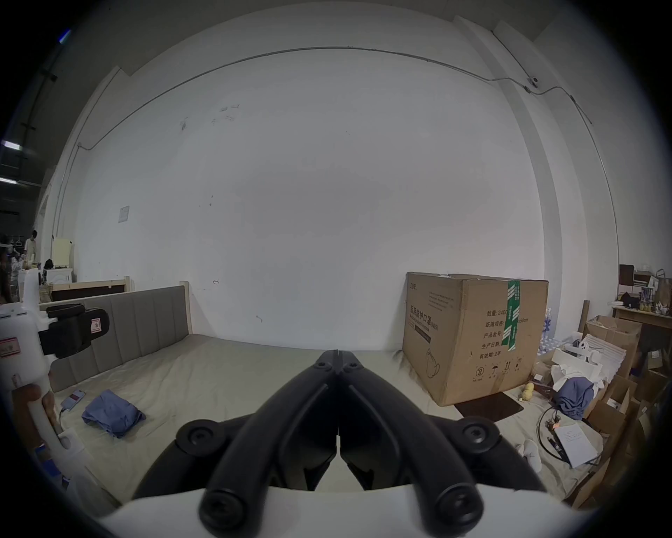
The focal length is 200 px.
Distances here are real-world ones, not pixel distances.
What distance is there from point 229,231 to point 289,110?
1011 mm

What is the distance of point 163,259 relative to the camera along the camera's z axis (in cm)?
119.9

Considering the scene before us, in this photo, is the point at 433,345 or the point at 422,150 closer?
the point at 433,345

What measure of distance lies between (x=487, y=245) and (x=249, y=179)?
1.73m

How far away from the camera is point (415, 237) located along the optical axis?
1.17m

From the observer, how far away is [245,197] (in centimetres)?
118.3

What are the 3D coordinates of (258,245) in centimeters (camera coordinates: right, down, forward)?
(-48.9, -15.2, 118.7)

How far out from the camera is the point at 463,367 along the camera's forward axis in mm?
565

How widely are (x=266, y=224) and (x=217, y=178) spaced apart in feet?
1.86

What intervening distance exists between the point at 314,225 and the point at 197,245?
0.86 metres

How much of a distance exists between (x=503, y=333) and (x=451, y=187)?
1.02 m

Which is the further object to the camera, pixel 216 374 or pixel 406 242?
pixel 406 242

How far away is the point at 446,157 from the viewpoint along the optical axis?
114.4cm

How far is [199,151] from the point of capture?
118.2cm

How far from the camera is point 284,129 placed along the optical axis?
116.8 centimetres

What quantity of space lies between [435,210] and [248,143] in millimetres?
1391

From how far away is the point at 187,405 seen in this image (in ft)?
1.55

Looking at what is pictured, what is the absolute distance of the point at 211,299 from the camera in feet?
3.93

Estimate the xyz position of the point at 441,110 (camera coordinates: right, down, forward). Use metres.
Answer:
(0.858, -1.287, 1.127)

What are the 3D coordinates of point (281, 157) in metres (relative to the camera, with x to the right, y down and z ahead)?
(-0.364, -0.750, 1.173)

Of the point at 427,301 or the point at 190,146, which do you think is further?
the point at 190,146
